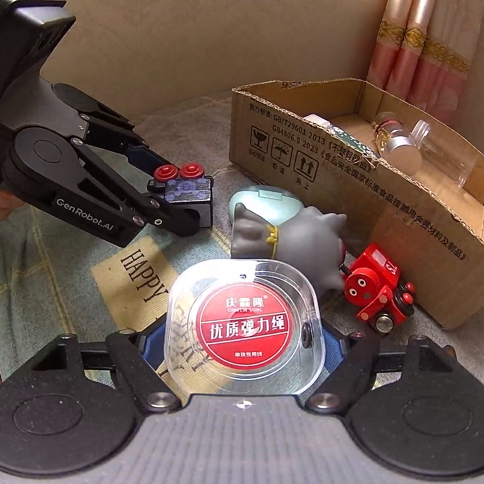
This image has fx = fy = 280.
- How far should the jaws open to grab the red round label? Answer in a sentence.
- I'd put it at 4.0 cm.
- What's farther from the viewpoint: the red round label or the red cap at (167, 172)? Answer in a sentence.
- The red cap is further away.
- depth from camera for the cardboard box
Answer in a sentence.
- It's about 13.3 cm away.
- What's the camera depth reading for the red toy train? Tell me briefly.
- 14.4 cm, roughly.
